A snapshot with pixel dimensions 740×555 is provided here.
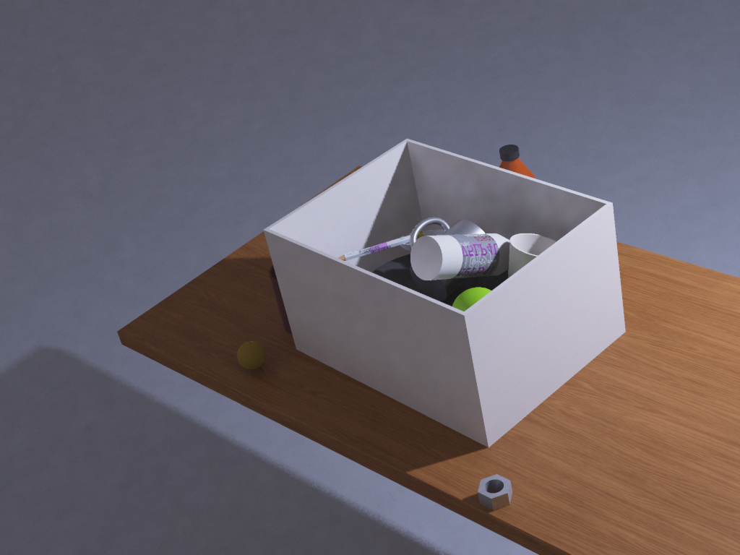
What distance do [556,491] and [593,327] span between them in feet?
0.92

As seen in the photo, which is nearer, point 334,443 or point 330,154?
point 334,443

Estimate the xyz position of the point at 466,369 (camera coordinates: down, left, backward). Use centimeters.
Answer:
(11.9, -12.4, -167.0)

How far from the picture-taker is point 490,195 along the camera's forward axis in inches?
76.34

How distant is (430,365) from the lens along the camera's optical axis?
173.1cm

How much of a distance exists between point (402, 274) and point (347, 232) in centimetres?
11.4

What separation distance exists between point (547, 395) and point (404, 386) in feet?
0.65

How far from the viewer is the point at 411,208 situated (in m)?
2.08

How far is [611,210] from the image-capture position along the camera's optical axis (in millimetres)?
1764

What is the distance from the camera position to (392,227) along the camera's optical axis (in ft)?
6.75

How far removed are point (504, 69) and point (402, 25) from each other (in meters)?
0.60

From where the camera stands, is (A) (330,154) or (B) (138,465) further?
(A) (330,154)

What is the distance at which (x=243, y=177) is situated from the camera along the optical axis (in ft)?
12.74

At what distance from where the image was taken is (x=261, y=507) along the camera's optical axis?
2.66 meters

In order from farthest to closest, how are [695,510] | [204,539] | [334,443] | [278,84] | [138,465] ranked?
[278,84], [138,465], [204,539], [334,443], [695,510]

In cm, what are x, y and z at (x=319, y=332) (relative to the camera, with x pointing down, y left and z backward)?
(8.1, 7.4, -191.3)

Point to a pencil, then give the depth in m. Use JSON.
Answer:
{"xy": [378, 247], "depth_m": 1.958}

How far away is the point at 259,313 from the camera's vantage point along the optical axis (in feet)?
6.88
